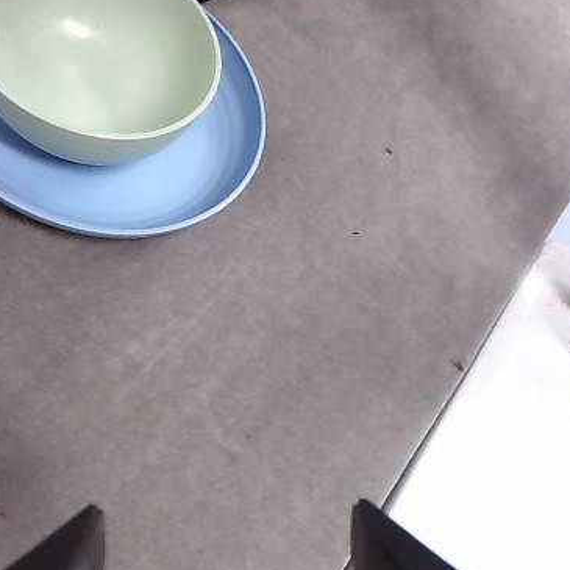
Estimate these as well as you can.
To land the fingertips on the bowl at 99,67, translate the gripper 82 mm left, 83 mm up and 368 mm forward.
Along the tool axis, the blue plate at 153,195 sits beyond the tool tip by 314 mm.
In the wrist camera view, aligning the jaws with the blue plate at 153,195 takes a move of 46 mm left and 13 mm up.
